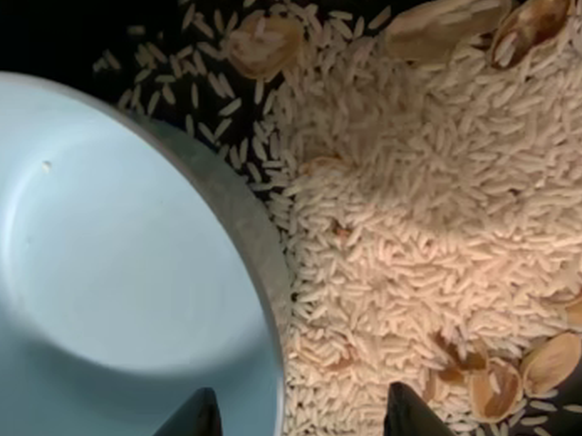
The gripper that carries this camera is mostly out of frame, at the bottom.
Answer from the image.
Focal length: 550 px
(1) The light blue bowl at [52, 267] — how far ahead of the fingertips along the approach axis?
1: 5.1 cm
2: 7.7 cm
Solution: 2
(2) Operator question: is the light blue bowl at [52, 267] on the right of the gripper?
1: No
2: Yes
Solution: 1
